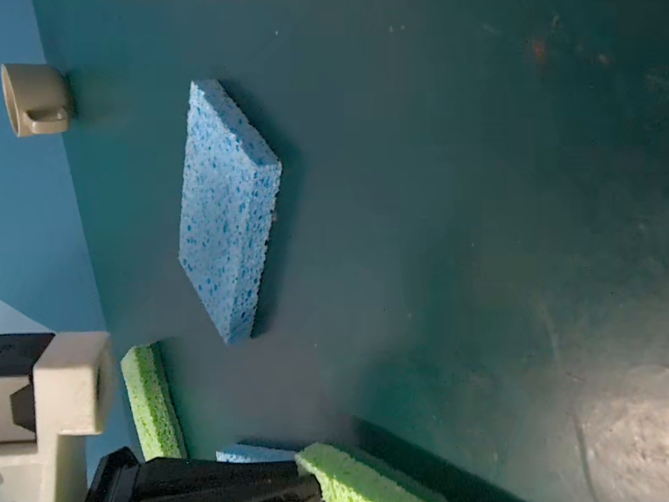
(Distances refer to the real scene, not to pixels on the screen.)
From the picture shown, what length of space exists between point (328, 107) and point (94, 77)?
0.367 meters

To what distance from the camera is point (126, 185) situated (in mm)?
504

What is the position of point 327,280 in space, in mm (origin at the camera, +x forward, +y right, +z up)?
(256, -1, -12)

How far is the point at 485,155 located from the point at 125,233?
17.40 inches

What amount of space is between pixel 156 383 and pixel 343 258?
0.330 metres

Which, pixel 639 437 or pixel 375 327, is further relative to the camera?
pixel 375 327

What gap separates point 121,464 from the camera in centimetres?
27.1

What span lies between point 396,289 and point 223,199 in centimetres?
12.2

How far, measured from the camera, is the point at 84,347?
227 millimetres

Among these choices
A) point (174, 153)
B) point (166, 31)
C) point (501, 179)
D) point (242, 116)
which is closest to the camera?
point (501, 179)

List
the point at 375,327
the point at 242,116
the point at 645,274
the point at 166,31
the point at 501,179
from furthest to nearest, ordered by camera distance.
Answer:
1. the point at 166,31
2. the point at 242,116
3. the point at 375,327
4. the point at 501,179
5. the point at 645,274

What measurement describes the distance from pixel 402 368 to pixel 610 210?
0.108m

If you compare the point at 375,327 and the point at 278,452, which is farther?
the point at 278,452

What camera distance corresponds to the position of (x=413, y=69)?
7.33 inches

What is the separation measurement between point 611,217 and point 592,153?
1.6 centimetres

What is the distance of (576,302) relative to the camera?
150mm

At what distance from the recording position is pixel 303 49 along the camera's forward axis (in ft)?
0.781

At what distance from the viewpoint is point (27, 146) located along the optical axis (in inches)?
28.43

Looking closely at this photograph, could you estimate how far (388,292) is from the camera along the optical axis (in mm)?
220

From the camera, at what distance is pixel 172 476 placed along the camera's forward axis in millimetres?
254

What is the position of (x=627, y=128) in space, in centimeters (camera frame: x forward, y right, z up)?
(13.0, 7.0, 2.7)

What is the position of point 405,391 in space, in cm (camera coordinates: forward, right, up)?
(22.3, 2.9, -5.1)

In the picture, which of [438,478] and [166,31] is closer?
[438,478]
